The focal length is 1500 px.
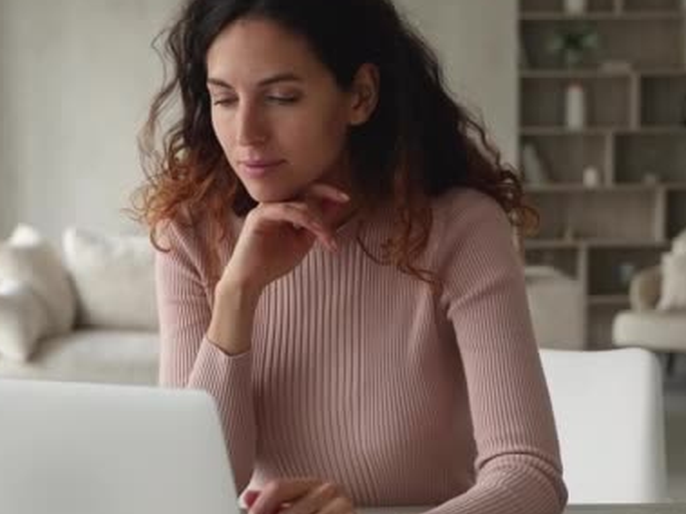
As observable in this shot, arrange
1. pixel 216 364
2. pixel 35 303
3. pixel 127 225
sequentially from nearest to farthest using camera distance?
pixel 216 364 → pixel 35 303 → pixel 127 225

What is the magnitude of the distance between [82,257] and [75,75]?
2.12m

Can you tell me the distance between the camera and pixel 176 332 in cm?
168

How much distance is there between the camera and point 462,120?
1721 mm

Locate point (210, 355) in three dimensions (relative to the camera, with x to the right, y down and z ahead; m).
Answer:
(-0.14, 0.10, 1.57)

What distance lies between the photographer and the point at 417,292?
1.64 m

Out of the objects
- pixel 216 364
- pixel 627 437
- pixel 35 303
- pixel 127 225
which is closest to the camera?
pixel 216 364

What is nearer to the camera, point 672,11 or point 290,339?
point 290,339

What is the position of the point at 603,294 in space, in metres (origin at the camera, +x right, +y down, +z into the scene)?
(1.52, 0.22, 8.77)

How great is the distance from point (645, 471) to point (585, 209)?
6.96 meters

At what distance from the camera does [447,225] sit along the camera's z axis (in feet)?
5.38

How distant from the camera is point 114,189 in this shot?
8033 mm

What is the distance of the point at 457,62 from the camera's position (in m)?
8.09

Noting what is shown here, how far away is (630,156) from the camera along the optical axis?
8.67 m

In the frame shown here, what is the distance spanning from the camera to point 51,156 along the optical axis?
795 centimetres

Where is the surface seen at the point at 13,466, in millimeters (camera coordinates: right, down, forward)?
(-220, 140, 998)

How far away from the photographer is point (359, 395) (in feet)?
5.26

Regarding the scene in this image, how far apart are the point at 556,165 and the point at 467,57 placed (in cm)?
96

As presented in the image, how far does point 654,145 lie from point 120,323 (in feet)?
12.6

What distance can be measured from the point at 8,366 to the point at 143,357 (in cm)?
49

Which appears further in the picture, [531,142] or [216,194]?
[531,142]

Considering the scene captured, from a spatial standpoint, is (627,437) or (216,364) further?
(627,437)

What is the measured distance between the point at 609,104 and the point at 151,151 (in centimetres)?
698
